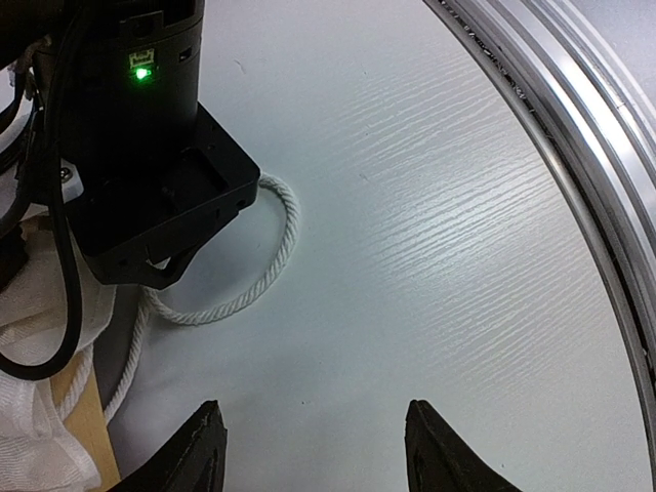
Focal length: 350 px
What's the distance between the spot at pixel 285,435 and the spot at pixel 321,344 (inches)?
2.3 in
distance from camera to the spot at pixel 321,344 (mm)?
182 mm
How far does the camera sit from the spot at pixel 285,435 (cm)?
17.5 cm
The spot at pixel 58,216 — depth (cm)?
8.1 cm
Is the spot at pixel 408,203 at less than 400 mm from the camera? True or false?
True
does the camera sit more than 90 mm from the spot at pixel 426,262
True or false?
True
